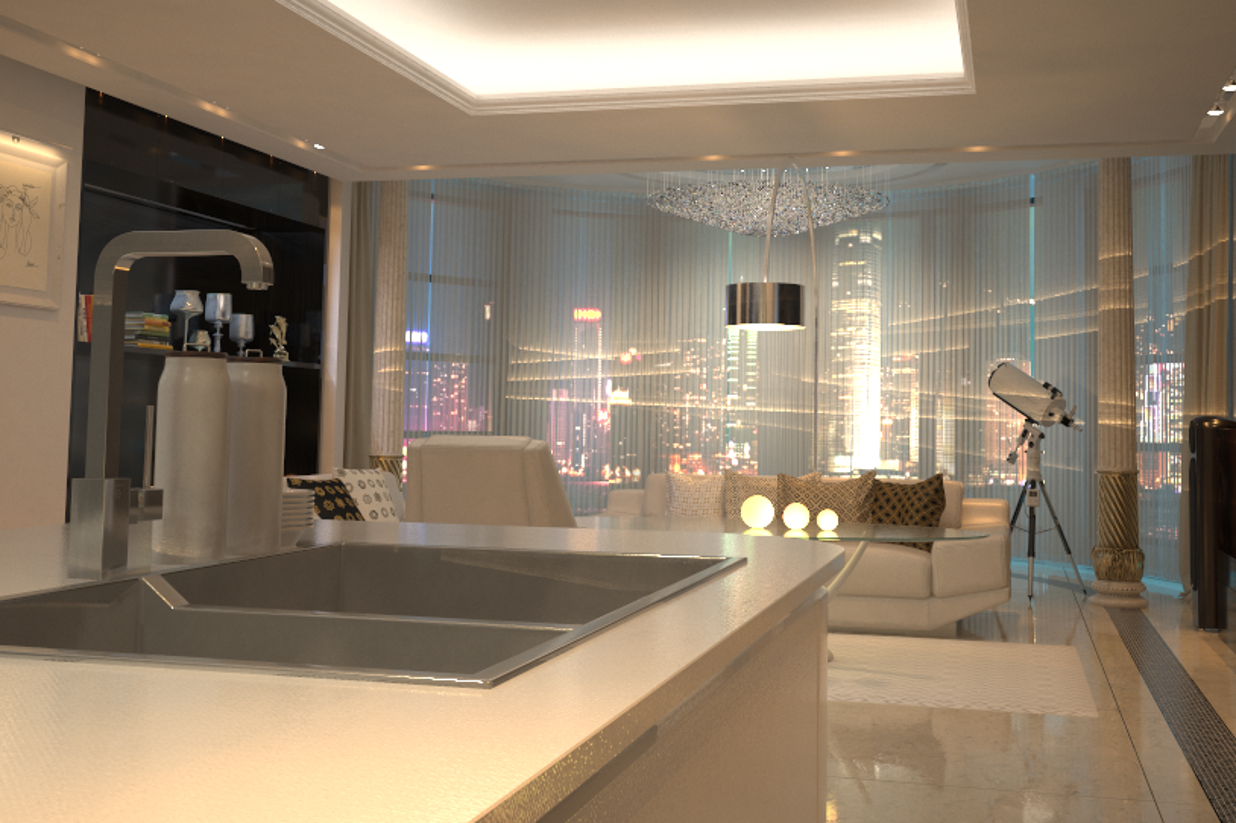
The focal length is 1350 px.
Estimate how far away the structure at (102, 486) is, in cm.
122.7
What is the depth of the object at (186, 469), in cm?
135.8
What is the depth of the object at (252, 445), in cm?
146.1
